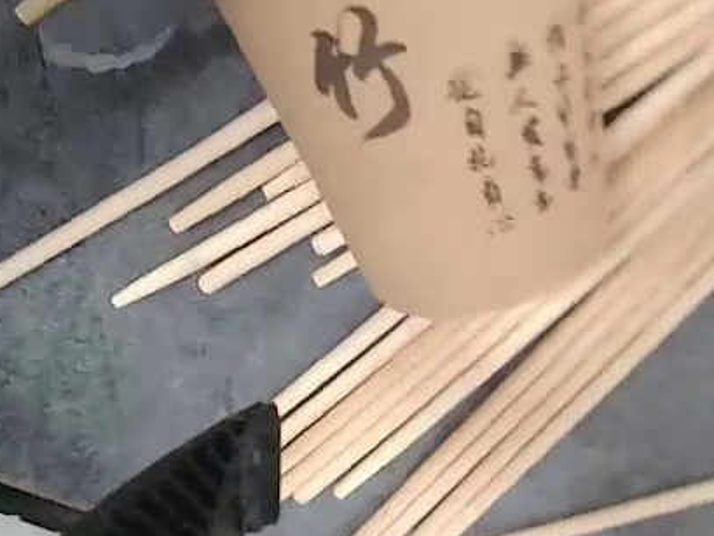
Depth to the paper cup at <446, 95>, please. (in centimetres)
13 cm
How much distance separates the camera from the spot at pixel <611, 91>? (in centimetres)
18 cm
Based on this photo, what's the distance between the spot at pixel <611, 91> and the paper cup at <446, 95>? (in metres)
0.07 m
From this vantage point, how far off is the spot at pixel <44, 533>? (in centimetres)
24 cm
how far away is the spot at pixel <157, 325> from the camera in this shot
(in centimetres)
22 cm
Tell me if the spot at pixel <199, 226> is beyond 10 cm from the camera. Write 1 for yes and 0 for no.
1
